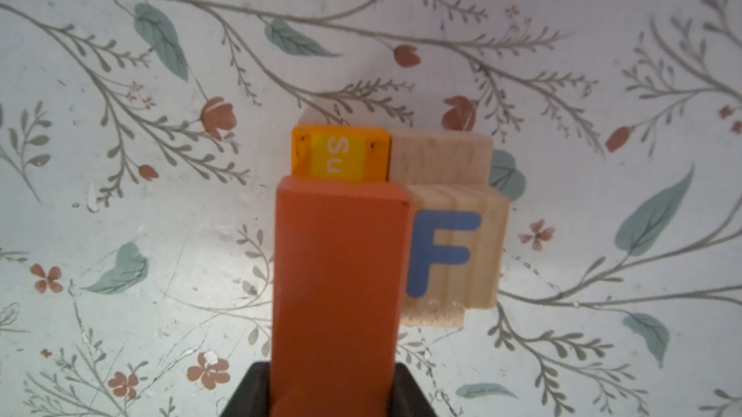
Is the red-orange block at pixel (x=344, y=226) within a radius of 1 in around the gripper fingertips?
No.
